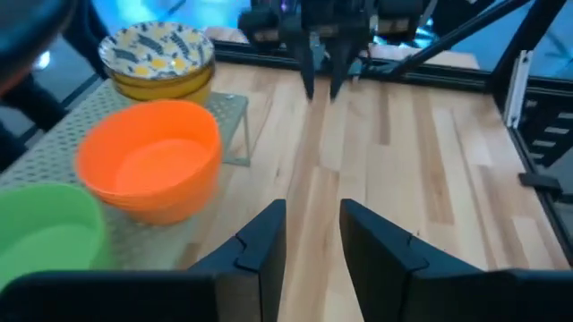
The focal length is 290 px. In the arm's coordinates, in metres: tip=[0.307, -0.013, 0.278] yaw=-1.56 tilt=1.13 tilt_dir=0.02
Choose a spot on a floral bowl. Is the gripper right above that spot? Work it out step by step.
Floral bowl: pixel (160, 59)
Going straight down, the gripper lands: below the picture
Gap right in the picture ≈ -0.171 m
Gap up in the picture ≈ 0.282 m
Picture right, in the arm's axes = (cos(yaw), sin(yaw)) = (cos(-1.56), sin(-1.56)) = (0.011, -1.000)
Picture up, in the arm's axes = (-sin(yaw), cos(yaw)) = (1.000, 0.011)
Move = gap right × picture right + gap up × picture up = -0.171 × (0.011, -1.000) + 0.282 × (1.000, 0.011) = (0.280, 0.174) m
Goal = tip + move = (0.307, -0.013) + (0.280, 0.174) = (0.587, 0.161) m
Length of the move = √(0.280² + 0.174²) = 0.330 m
Lined up (within 0.02 m)? 0.330 ≥ 0.02, so no
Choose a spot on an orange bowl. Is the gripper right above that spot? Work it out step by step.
Orange bowl: pixel (150, 167)
Going straight down, the gripper lands: below the picture
Gap right in the picture ≈ -0.148 m
Gap up in the picture ≈ 0.133 m
Picture right, in the arm's axes = (cos(yaw), sin(yaw)) = (cos(-1.56), sin(-1.56)) = (0.011, -1.000)
Picture up, in the arm's axes = (-sin(yaw), cos(yaw)) = (1.000, 0.011)
Move = gap right × picture right + gap up × picture up = -0.148 × (0.011, -1.000) + 0.133 × (1.000, 0.011) = (0.131, 0.149) m
Goal = tip + move = (0.307, -0.013) + (0.131, 0.149) = (0.438, 0.136) m
Length of the move = √(0.131² + 0.149²) = 0.198 m
Lined up (within 0.02 m)? 0.198 ≥ 0.02, so no
